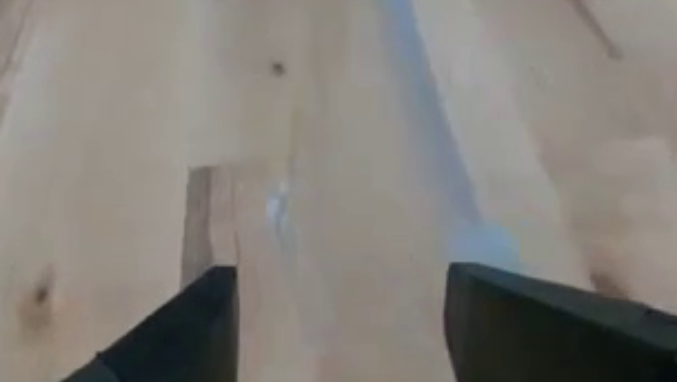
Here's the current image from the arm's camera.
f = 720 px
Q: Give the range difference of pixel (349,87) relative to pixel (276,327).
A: It's 0.080 m deeper.
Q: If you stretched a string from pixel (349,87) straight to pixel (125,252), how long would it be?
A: I get 0.117 m.
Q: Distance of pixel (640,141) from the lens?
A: Somewhere near 0.271 m.
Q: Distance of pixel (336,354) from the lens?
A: It's about 0.220 m away.
